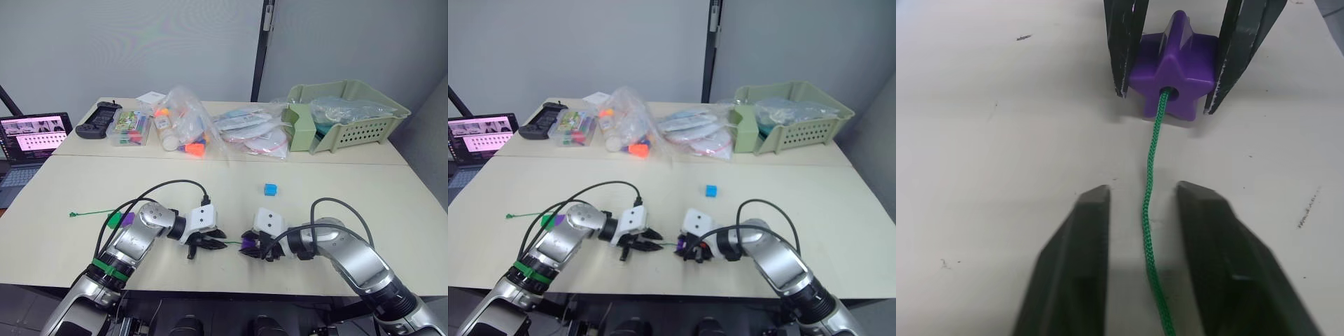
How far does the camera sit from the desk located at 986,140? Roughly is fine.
From the lens, the desk located at 986,140 is about 11 centimetres away.
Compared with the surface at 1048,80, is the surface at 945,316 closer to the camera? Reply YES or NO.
YES
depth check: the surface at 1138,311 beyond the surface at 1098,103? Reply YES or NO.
NO
